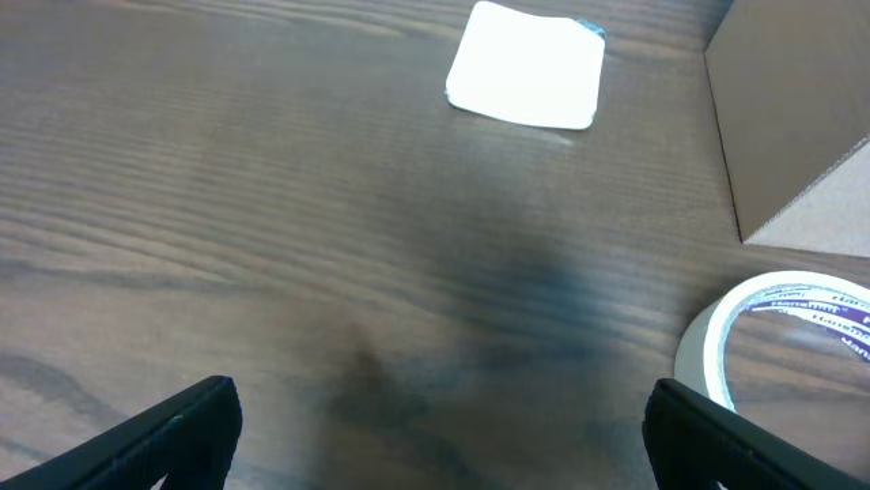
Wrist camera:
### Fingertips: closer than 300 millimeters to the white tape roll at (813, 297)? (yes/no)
yes

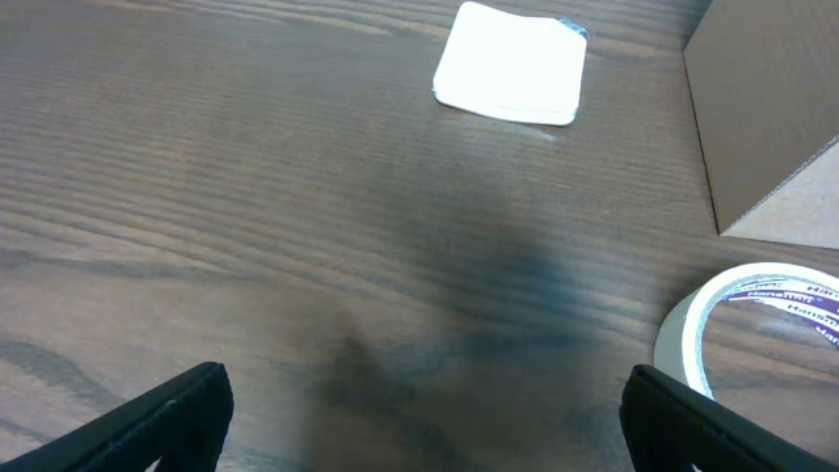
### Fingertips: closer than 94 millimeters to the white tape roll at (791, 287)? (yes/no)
no

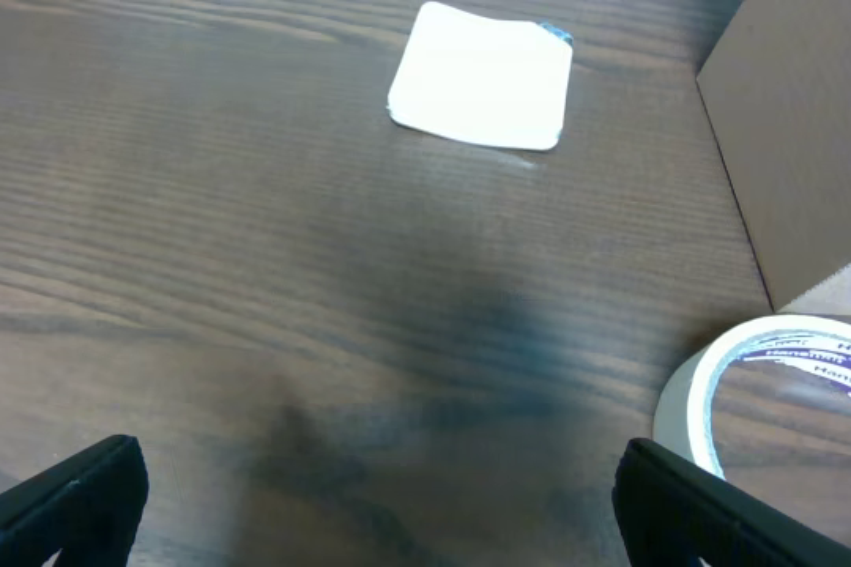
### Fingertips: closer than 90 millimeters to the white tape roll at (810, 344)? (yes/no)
no

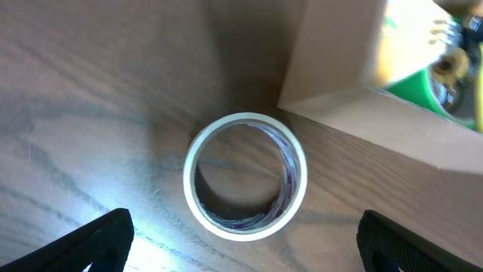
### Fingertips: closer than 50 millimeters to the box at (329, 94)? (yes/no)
no

